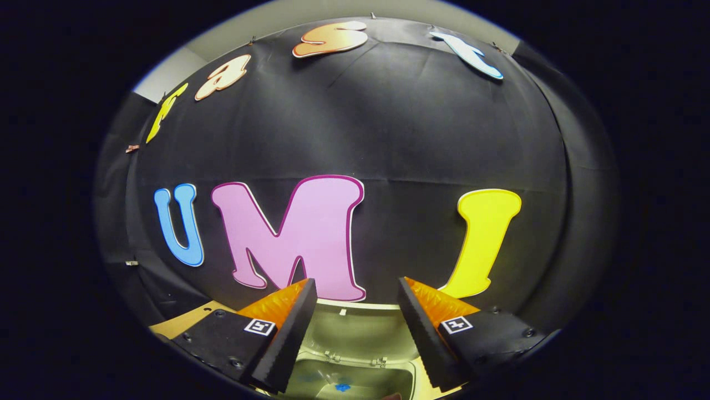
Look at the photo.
The range from the camera to the spot at [425, 210] is 11.3 in.
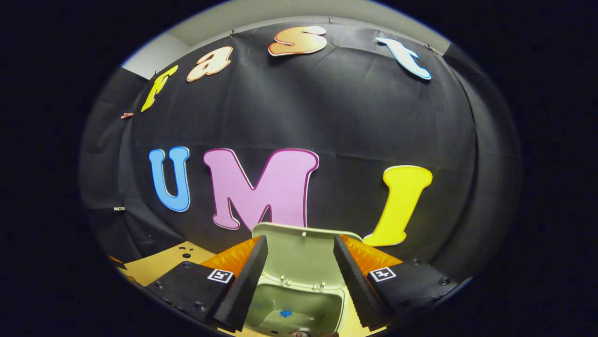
The range from the camera to the spot at [293, 147] is 14.2 in.
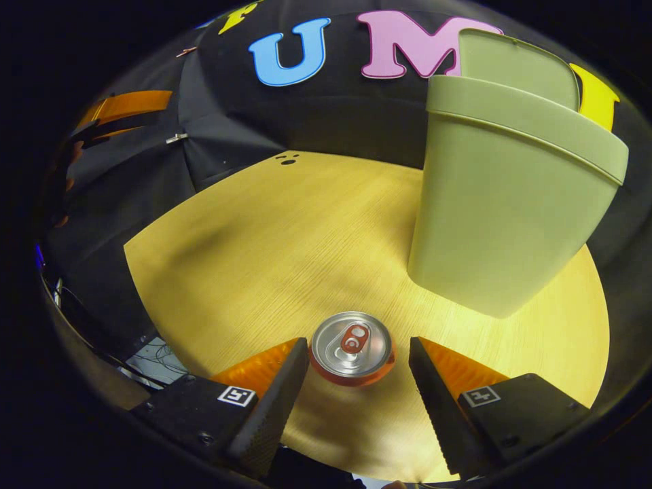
The range from the camera to the spot at [223, 385] is 2.8 in.
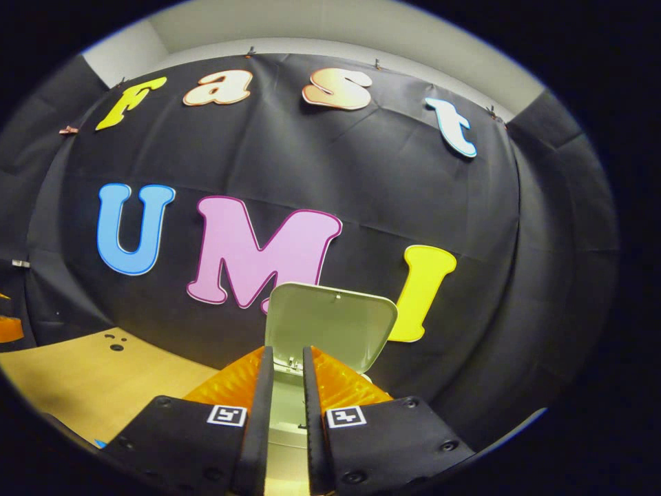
The range from the camera to the spot at [224, 200] is 18.5 in.
